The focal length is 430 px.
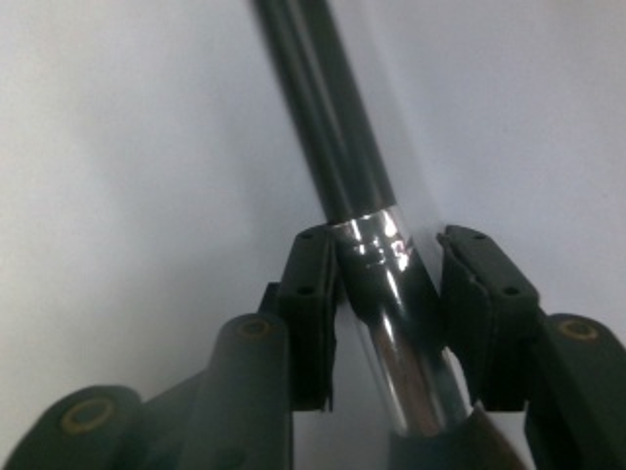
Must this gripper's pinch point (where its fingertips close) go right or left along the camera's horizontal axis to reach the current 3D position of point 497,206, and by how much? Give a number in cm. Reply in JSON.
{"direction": "right", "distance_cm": 2.7}

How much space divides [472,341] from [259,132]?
70 millimetres

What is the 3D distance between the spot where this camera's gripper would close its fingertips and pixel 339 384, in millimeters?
33

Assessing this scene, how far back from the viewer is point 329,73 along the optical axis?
85 millimetres

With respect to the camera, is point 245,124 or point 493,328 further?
point 245,124

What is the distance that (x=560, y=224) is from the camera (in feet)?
0.33

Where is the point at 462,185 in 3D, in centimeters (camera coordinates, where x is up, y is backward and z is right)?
(1.2, -10.3, 3.8)

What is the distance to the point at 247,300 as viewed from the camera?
0.370 ft

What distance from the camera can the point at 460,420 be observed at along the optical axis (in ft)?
0.28

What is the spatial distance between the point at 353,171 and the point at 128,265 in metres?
0.07

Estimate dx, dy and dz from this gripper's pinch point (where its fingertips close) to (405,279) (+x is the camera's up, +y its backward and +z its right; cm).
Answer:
(-0.1, 2.3, 0.1)

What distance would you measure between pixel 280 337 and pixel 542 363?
4.0 cm

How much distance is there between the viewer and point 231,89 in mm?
106

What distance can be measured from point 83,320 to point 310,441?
0.227 ft

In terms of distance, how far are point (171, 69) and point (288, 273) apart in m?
0.06

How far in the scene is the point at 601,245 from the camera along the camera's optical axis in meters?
0.10

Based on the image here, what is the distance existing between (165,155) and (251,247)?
32mm

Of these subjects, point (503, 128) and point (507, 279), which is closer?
point (507, 279)

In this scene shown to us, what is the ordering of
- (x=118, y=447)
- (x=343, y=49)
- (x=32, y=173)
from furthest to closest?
(x=32, y=173)
(x=343, y=49)
(x=118, y=447)

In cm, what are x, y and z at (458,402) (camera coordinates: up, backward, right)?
(-3.5, -8.7, 3.1)

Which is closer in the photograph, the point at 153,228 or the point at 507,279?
the point at 507,279

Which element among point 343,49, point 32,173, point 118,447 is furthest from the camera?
point 32,173

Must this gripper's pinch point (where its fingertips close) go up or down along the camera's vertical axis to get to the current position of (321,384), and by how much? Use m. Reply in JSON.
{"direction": "down", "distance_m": 0.017}

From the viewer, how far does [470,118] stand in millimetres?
101

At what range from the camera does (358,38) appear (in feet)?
0.33

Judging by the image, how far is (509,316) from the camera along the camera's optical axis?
66 mm

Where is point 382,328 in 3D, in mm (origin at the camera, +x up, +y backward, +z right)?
(-20, -89, 15)
